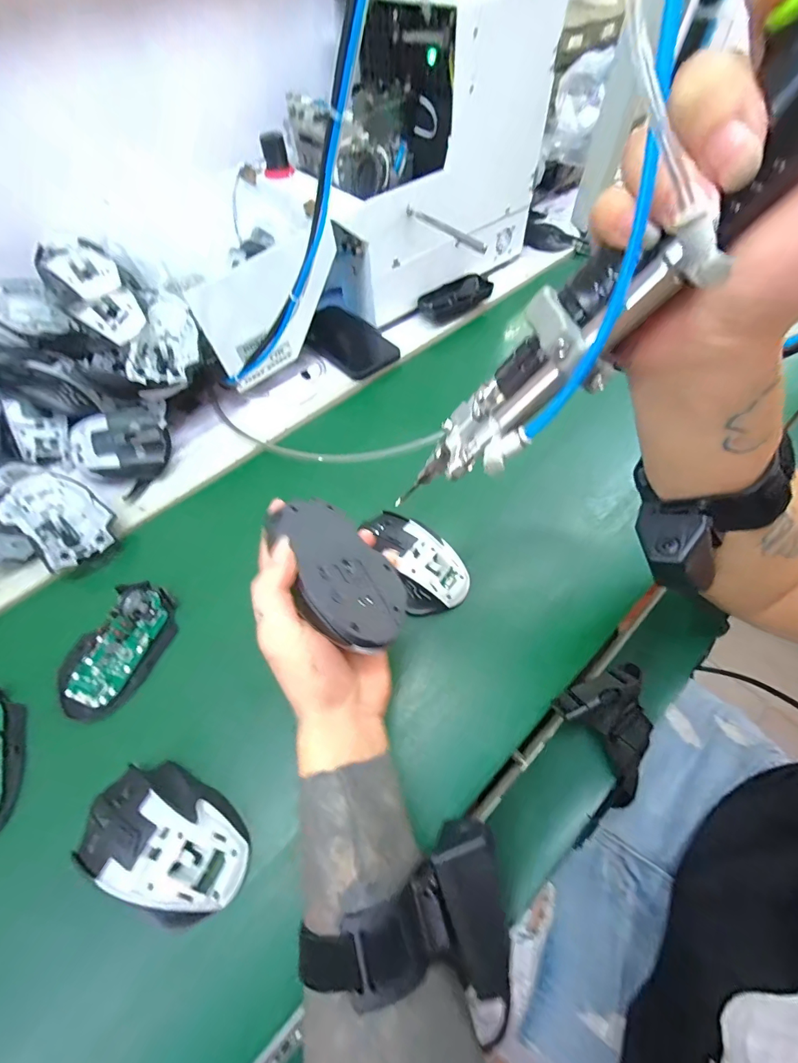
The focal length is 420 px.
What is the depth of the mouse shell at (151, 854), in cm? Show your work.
Edge pixels: (92, 803), (244, 882)
Physical size ~ 11.6 cm
Apparent size = sqrt((244 - 92)**2 + (882 - 803)**2) = 171 px
Distance = focal length * physical size / apparent size = 420 * 11.6 / 171 = 28.5 cm
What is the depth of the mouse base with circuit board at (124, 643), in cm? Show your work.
Edge pixels: (162, 588), (68, 718)
Physical size ~ 13.6 cm
Apparent size = sqrt((162 - 68)**2 + (718 - 588)**2) = 160 px
Distance = focal length * physical size / apparent size = 420 * 13.6 / 160 = 35.7 cm
